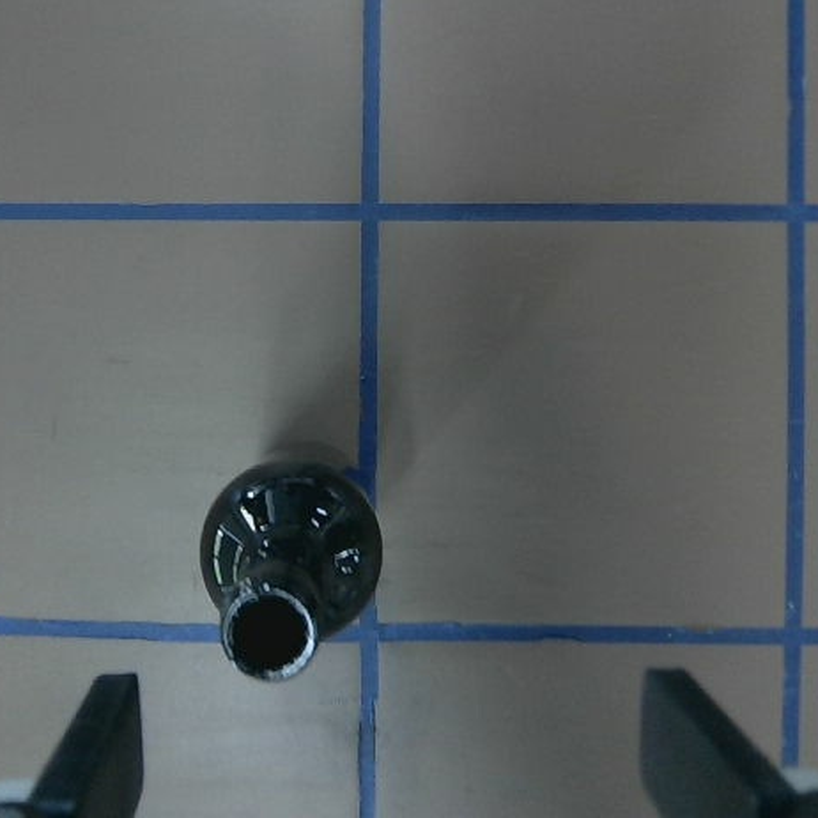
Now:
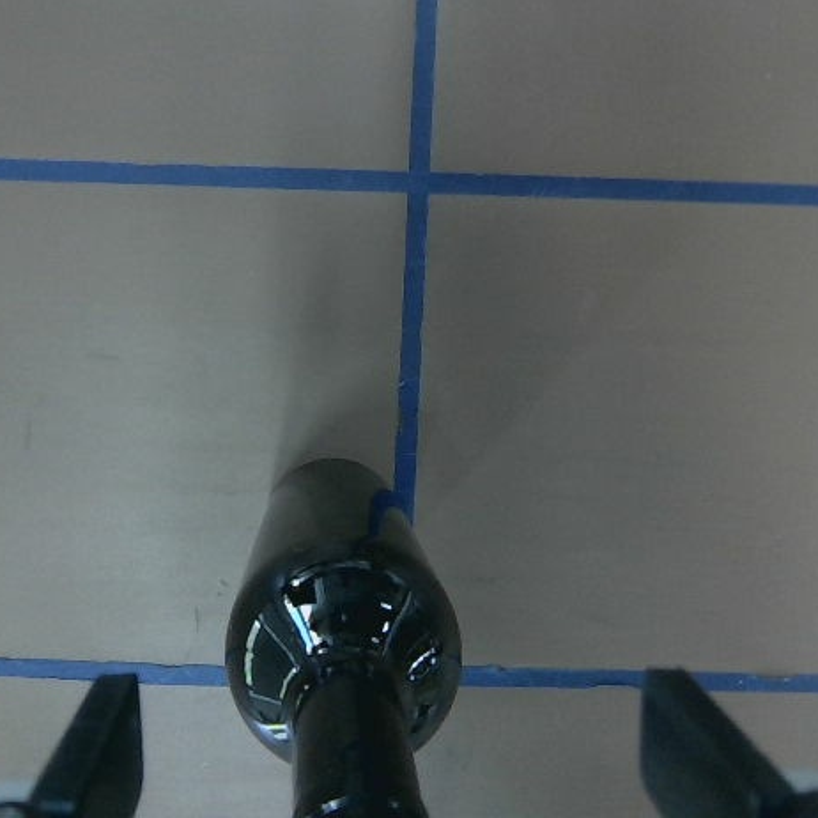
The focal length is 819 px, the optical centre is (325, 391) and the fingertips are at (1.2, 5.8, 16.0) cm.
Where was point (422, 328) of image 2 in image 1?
[377, 331]
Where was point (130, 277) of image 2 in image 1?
[137, 295]
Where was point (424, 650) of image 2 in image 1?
[347, 547]
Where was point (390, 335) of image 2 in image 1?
[351, 337]
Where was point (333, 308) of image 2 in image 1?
[303, 316]
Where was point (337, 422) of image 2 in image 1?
[309, 410]
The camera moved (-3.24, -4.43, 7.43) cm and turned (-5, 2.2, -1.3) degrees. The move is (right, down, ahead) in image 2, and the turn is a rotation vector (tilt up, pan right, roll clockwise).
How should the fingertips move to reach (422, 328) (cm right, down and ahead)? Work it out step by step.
Same point in image 1: (377, 331)
Lens distortion: small
Without the rotation = (377, 331) rotated by (5, -2.2, 1.3) degrees = (348, 260)
Shift in x = 348 − 422 = -74 px
Pixels from centre = 348 − 325 = 23 px
Depth = (focal length × move right − pixels from centre × move ahead) ÷ shift = (819 × (-3.24) − 23 × 7.43) ÷ (-74) = (-2653.56 − 170.89) ÷ (-74) = -2824.45 ÷ (-74) = 38.2 cm
Right of the camera = (x − centre x) × depth ÷ focal length = (422 − 325) × 38.2 ÷ 819 = 4.5 cm
Down from the camera = (y − centre y) × depth ÷ focal length = (328 − 391) × 38.2 ÷ 819 = -2.9 cm
Offset = (right, down, depth) − fingertips = (4.5, -2.9, 38.2) − (1.2, 5.8, 16.0) = (3.3, -8.7, 22.2) cm
Is that point where the fingertips would close? no
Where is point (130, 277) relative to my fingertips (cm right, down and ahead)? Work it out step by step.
Same point in image 1: (137, 295)
Lens distortion: small
Without the rotation = (137, 295) rotated by (5, -2.2, 1.3) degrees = (104, 216)
Shift in y = 216 − 277 = -61 px
Pixels from centre = 216 − 391 = -175 px
Depth = (focal length × move down − pixels from centre × move ahead) ÷ shift = (819 × (-4.43) − (-175) × 7.43) ÷ (-61) = (-3628.17 − (-1300.25)) ÷ (-61) = -2327.92 ÷ (-61) = 38.2 cm
Right of the camera = (x − centre x) × depth ÷ focal length = (130 − 325) × 38.2 ÷ 819 = -9.1 cm
Down from the camera = (y − centre y) × depth ÷ focal length = (277 − 391) × 38.2 ÷ 819 = -5.3 cm
Offset = (right, down, depth) − fingertips = (-9.1, -5.3, 38.2) − (1.2, 5.8, 16.0) = (-10.3, -11.1, 22.2) cm
Is that point where the fingertips would close? no
